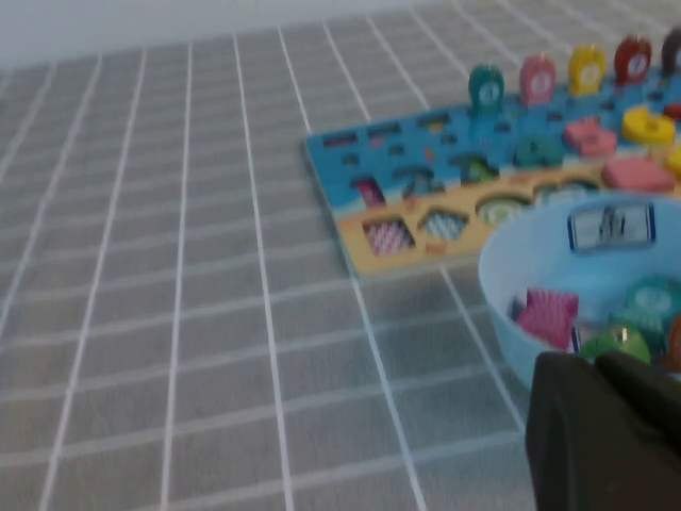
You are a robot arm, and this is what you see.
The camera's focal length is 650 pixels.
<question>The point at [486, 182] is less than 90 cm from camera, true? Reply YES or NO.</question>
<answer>YES</answer>
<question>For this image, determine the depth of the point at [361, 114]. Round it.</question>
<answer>~52 cm</answer>
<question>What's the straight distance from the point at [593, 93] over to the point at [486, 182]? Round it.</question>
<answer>~16 cm</answer>
